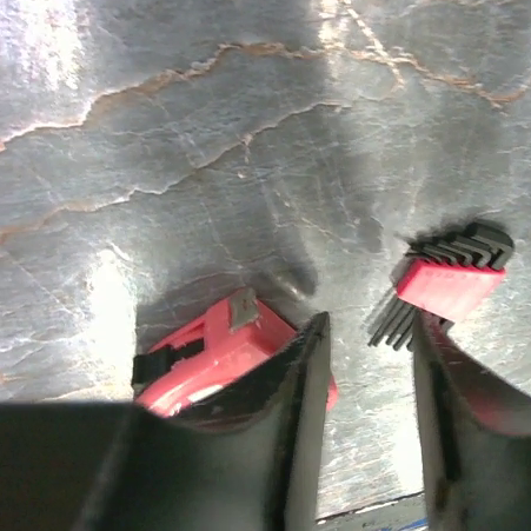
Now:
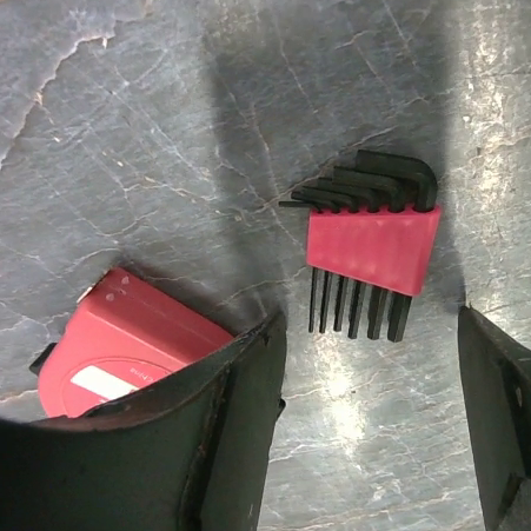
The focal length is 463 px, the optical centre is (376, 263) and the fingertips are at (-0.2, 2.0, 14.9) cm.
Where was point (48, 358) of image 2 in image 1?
[167, 375]
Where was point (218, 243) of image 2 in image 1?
[330, 274]
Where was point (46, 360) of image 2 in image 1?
[162, 377]
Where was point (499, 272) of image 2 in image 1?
[505, 306]
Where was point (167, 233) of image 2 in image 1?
[292, 263]
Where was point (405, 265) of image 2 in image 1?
[466, 305]
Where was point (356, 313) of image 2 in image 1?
[405, 334]
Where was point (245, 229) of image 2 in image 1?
[359, 265]
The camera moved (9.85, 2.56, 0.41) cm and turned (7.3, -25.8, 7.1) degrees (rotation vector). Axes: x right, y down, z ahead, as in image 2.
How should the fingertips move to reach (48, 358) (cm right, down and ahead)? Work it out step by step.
In image 1: (167, 375)
Lens distortion: small
Without the rotation = (167, 375) rotated by (-7.3, 25.8, -7.1) degrees = (402, 440)
Shift in x = 402 − 48 = 354 px
Pixels from centre = 402 − 376 = 26 px
Depth = (focal length × move right − pixels from centre × move ahead) ÷ shift = (463 × 9.85 − 26 × 0.41) ÷ 354 = (4560.55 − 10.66) ÷ 354 = 4549.89 ÷ 354 = 12.9 cm
Right of the camera ≈ -9.3 cm
Down from the camera ≈ 2.7 cm
From the fingertips = (right, down, depth) − fingertips = (-9.3, 2.7, 12.9) − (-0.2, 2.0, 14.9) = (-9.1, 0.7, -2.0) cm
Is that point where the fingertips would close? no
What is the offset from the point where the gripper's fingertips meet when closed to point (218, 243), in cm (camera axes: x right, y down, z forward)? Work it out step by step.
In image 1: (330, 274)
Lens distortion: small
Without the rotation = (330, 274) rotated by (-7.3, 25.8, -7.1) degrees = (552, 329)
Shift in x = 552 − 218 = 334 px
Pixels from centre = 552 − 376 = 176 px
Depth = (focal length × move right − pixels from centre × move ahead) ÷ shift = (463 × 9.85 − 176 × 0.41) ÷ 334 = (4560.55 − 72.16) ÷ 334 = 4488.39 ÷ 334 = 13.4 cm
Right of the camera = (x − centre x) × depth ÷ focal length = (218 − 376) × 13.4 ÷ 463 = -4.6 cm
Down from the camera = (y − centre y) × depth ÷ focal length = (243 − 263) × 13.4 ÷ 463 = -0.6 cm
From the fingertips = (right, down, depth) − fingertips = (-4.6, -0.6, 13.4) − (-0.2, 2.0, 14.9) = (-4.4, -2.6, -1.5) cm
Is that point where the fingertips would close? no
